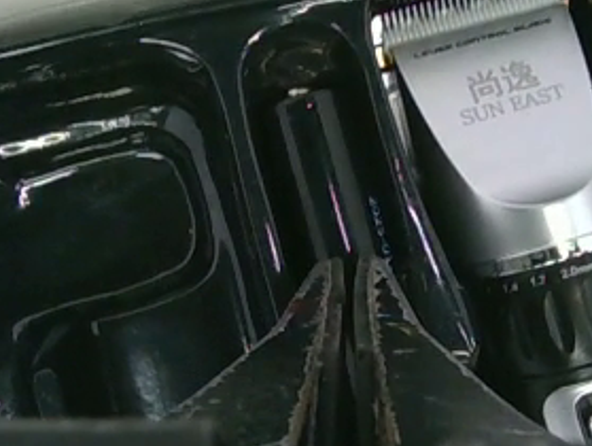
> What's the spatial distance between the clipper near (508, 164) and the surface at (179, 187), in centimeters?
~7.0 cm
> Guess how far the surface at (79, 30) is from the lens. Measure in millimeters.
The depth is 152 mm.
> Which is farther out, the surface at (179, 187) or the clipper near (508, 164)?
Looks like the surface at (179, 187).
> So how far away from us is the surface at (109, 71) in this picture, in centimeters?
It's about 16.1 cm away.
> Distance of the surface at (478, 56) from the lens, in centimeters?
I'd estimate 16.5 cm.
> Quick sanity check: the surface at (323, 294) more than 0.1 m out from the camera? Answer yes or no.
yes
